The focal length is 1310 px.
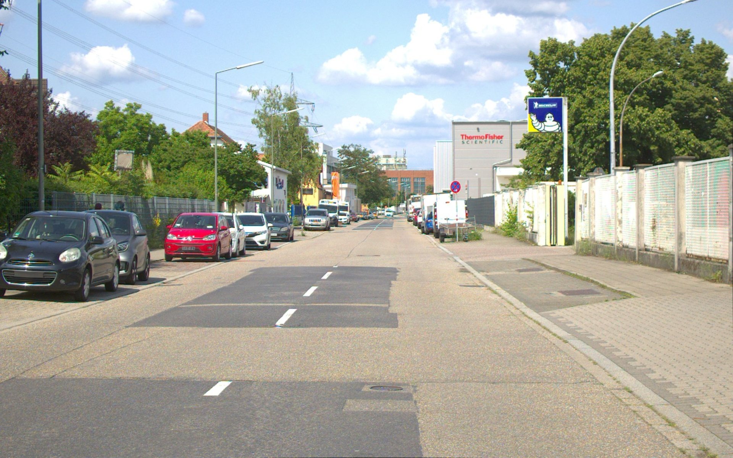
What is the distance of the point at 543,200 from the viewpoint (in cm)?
5728

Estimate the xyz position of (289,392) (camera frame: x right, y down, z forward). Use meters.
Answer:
(-0.61, 1.38, 10.83)

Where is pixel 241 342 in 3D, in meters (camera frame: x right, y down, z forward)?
(-1.36, 1.30, 14.54)

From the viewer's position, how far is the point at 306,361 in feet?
42.3

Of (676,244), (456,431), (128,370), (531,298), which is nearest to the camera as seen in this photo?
(456,431)

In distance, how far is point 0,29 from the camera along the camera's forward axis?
97.4ft

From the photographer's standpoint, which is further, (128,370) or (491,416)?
(128,370)

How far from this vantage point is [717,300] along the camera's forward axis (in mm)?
19426

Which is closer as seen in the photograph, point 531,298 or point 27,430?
point 27,430

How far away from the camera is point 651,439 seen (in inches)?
340

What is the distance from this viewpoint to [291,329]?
52.7 ft

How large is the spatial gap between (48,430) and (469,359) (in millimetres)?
5288

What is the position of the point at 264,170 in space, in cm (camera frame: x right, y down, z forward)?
(-601, -323, 7912)

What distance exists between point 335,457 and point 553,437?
1.62 m

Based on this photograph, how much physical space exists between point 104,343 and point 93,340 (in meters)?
0.39

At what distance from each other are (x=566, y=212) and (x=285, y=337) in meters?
39.5

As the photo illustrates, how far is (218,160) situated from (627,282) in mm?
56561

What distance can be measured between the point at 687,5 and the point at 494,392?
30.3 meters

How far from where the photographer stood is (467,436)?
28.6 ft

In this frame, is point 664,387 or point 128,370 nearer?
point 664,387

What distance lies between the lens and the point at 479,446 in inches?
331

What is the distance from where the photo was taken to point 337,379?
11.6 meters

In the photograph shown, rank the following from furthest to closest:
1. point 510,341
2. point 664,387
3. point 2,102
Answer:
point 2,102 > point 510,341 > point 664,387
